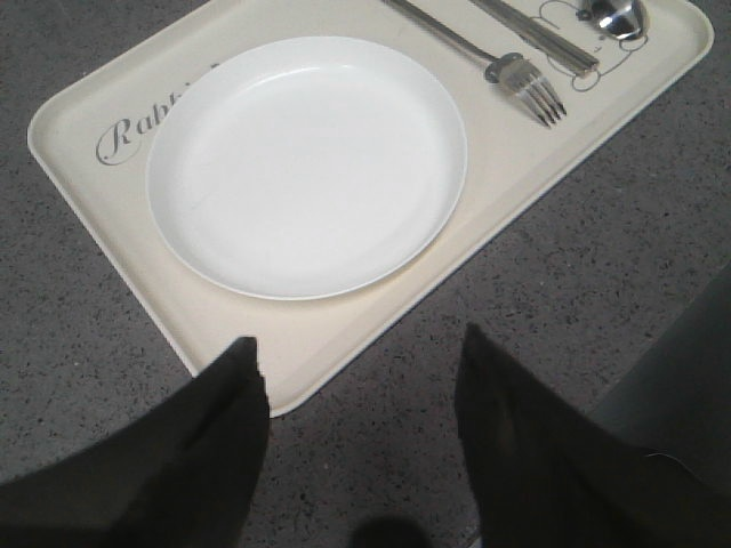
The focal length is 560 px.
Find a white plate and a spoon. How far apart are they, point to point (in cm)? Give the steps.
White plate: at (308, 164), depth ~ 33.9 cm
Spoon: at (620, 17), depth ~ 37.0 cm
Gap in the image plane ~ 22.5 cm
Depth gap = 37.0 - 33.9 = 3.1 cm
Distance = sqrt(gap in the image plane**2 + depth gap**2) = sqrt(22.5**2 + 3.1**2) = 22.7 cm
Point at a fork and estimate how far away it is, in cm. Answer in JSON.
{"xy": [511, 71], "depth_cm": 35.0}
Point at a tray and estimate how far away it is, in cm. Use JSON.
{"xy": [89, 136], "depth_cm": 36.8}
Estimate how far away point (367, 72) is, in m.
0.362
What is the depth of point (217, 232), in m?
0.323
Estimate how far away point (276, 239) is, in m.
0.318
